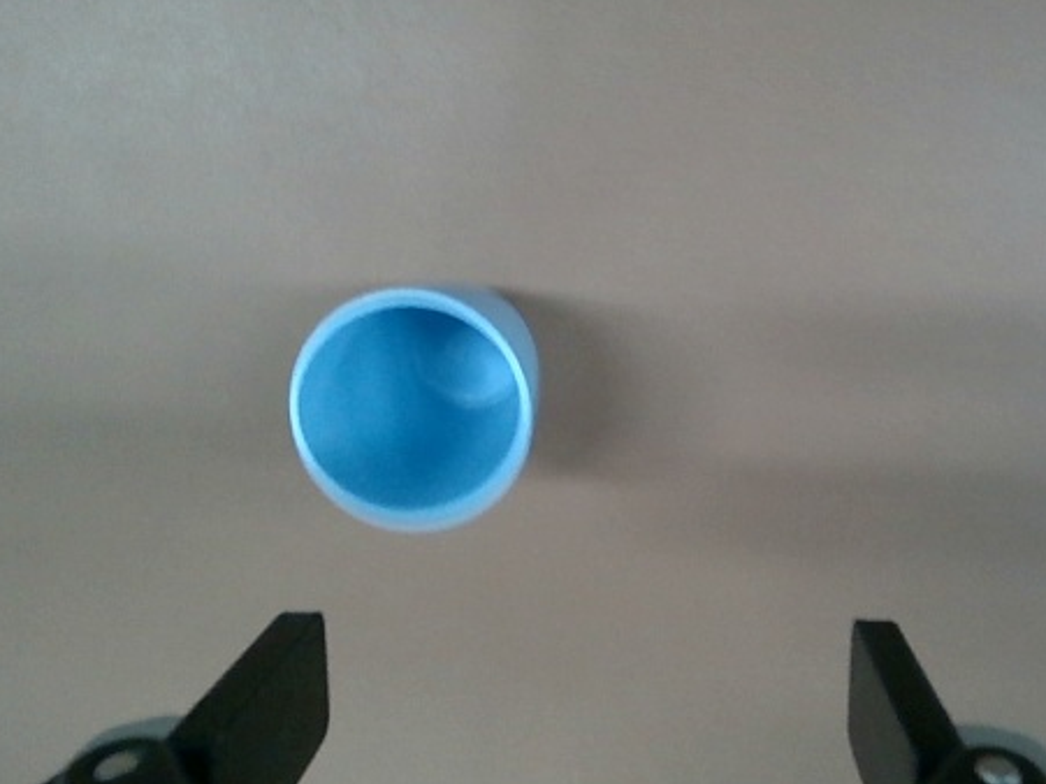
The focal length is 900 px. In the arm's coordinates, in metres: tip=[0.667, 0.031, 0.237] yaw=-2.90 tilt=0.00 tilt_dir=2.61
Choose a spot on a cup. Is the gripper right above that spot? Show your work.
Cup: pixel (411, 409)
Going straight down, the gripper lands at: (624, 383)
Gap right in the picture ≈ -0.089 m
Gap up in the picture ≈ -0.005 m
Picture right, in the arm's axes = (cos(yaw), sin(yaw)) = (cos(-2.90), sin(-2.90)) = (-0.971, -0.239)
Picture up, in the arm's axes = (-sin(yaw), cos(yaw)) = (0.239, -0.971)
Move = gap right × picture right + gap up × picture up = -0.089 × (-0.971, -0.239) + (-0.005) × (0.239, -0.971) = (0.085, 0.026) m
Goal = tip + move = (0.667, 0.031) + (0.085, 0.026) = (0.752, 0.057) m
Length of the move = √(0.085² + 0.026²) = 0.089 m
Lined up (within 0.02 m)? 0.089 ≥ 0.02, so no
